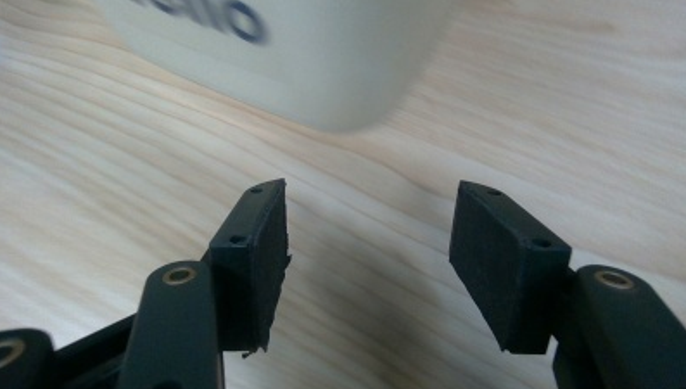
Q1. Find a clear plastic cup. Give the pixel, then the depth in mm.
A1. This photo doesn't show any clear plastic cup.

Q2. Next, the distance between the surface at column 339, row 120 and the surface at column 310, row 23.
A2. 43 mm

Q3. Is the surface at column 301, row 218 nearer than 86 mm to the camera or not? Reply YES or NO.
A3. NO

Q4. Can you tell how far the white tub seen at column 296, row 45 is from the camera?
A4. 109 mm

